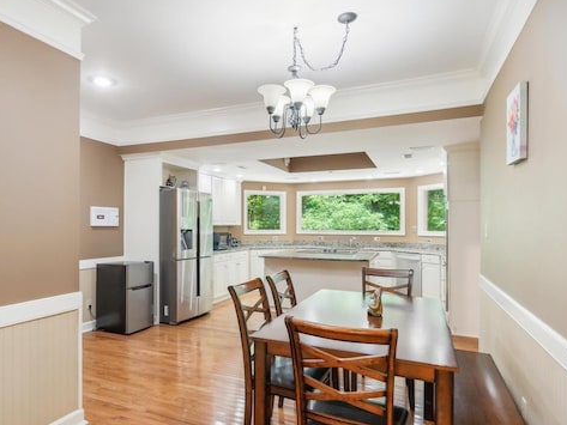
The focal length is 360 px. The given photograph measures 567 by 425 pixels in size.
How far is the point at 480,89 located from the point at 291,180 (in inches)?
193

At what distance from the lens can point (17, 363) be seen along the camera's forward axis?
191 centimetres

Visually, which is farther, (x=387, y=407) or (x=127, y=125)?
(x=127, y=125)

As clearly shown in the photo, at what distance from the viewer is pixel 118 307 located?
425cm

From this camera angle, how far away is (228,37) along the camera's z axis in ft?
8.63

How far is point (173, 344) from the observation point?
13.0 feet

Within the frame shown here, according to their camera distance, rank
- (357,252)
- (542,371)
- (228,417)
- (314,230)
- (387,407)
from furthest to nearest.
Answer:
(314,230)
(357,252)
(228,417)
(542,371)
(387,407)

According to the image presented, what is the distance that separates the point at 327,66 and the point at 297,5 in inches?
36.4

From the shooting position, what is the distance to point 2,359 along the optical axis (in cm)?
184

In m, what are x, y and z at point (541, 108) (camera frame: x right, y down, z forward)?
(1.16, -0.47, 1.80)

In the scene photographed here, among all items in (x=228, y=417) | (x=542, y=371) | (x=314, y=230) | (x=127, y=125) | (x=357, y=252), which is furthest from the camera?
(x=314, y=230)

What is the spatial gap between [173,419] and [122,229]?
3.13 m

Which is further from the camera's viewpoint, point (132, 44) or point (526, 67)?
point (132, 44)

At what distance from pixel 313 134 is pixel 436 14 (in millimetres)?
1632

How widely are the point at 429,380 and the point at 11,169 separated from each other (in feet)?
7.74

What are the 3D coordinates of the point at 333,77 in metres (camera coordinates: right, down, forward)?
(0.44, -1.23, 3.41)

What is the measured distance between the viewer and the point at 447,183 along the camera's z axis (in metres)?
4.61

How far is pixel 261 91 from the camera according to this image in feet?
8.41

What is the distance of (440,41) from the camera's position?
2848 mm

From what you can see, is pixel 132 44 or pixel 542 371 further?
pixel 132 44

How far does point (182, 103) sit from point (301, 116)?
1839mm

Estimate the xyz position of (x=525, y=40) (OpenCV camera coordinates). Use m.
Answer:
(1.26, -0.91, 2.09)

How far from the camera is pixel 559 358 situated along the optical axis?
5.07 feet
